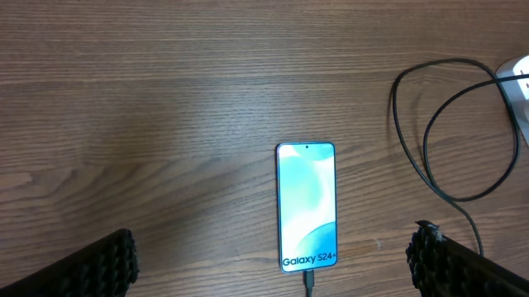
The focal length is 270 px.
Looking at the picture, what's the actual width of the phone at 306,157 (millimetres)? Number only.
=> 74
